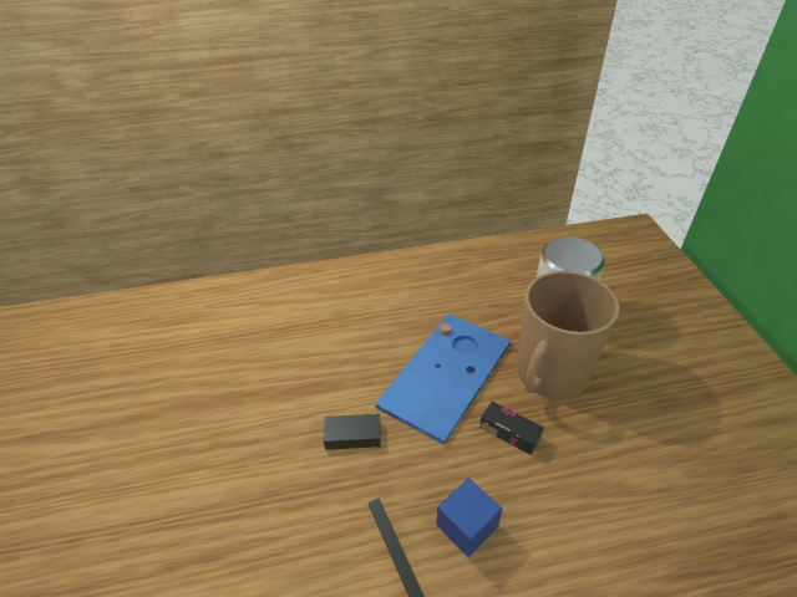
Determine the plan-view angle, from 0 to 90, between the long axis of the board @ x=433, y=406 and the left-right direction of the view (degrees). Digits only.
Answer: 57
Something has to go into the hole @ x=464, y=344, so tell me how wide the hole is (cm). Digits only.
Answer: 3.2
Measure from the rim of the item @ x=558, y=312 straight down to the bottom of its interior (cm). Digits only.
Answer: 11.2
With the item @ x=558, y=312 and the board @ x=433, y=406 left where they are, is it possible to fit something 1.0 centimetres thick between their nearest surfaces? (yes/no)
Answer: Yes
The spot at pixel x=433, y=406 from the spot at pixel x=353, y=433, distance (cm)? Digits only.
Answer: 9.8
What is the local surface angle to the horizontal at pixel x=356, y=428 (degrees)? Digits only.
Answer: 0
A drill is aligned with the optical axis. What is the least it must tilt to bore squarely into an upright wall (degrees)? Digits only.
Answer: 44
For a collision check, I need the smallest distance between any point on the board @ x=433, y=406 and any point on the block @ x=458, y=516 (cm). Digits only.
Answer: 6.2
